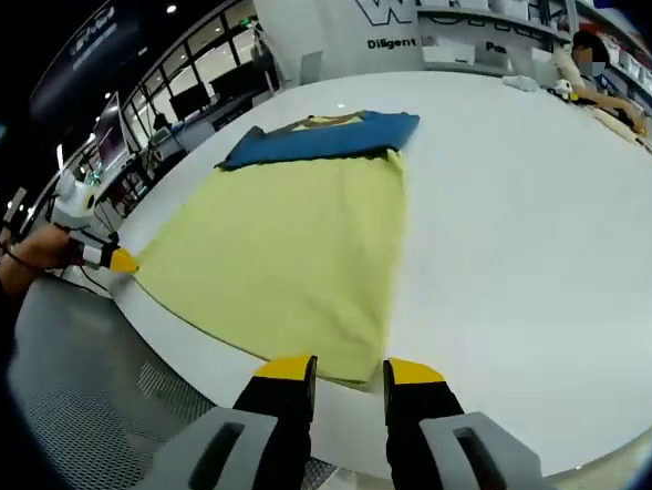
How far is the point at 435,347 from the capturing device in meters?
0.117

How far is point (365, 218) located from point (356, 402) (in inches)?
5.69

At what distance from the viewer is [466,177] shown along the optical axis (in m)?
0.208

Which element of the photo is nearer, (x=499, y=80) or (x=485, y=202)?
(x=485, y=202)

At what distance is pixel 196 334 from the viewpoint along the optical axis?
171 mm

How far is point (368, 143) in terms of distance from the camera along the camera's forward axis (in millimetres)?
282

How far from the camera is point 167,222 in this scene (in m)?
0.340

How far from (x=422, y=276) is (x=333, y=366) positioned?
3.30 inches

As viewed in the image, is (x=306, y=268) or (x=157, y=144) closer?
(x=306, y=268)

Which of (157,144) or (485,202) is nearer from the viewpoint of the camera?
(485,202)

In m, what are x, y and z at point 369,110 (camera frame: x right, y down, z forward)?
(0.085, -0.282, 0.426)

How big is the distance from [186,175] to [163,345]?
455mm

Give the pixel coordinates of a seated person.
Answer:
(590, 58)

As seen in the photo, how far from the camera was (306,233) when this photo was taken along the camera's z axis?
0.691 ft

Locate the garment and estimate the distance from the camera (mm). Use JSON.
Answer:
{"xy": [286, 251], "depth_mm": 203}

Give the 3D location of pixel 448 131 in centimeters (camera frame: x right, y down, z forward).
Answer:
(18.1, -17.3, 28.8)

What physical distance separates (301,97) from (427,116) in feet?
1.884

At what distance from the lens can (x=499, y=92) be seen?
42.9 cm

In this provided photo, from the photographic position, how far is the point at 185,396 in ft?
0.436
